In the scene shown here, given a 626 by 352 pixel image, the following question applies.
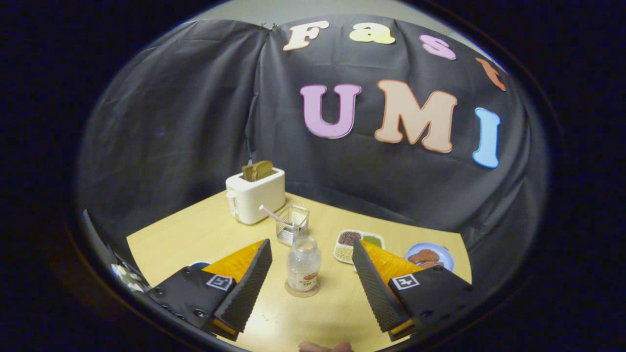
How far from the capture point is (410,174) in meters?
0.614

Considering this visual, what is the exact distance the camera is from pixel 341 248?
0.426m

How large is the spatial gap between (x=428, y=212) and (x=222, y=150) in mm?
1260

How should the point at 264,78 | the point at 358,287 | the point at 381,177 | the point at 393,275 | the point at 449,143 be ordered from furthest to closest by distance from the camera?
the point at 264,78, the point at 381,177, the point at 449,143, the point at 358,287, the point at 393,275

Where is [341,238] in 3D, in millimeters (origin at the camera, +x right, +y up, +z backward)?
(76, -200, -468)

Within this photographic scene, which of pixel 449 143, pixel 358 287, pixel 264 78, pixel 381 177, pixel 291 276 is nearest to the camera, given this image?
pixel 291 276

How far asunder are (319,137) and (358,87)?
1.153 feet

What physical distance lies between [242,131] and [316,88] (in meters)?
0.617

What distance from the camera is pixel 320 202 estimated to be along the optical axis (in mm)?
912

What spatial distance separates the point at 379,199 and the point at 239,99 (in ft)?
3.608

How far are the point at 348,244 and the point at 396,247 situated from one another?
173mm

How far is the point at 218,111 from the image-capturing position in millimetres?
791

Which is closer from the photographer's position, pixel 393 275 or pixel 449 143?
pixel 393 275

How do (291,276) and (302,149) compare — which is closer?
(291,276)

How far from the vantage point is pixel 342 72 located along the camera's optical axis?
1.915ft

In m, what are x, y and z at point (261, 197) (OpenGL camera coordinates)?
(-0.196, -0.064, -0.551)

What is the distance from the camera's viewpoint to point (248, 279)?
0.076 metres

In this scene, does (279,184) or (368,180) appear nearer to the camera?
(279,184)

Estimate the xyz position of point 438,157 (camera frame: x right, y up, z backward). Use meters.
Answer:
(0.511, 0.120, -0.521)

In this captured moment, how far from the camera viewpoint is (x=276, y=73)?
0.751 m

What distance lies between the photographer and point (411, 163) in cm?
59.9

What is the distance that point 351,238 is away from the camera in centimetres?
46.5

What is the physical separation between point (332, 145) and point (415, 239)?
0.603 meters
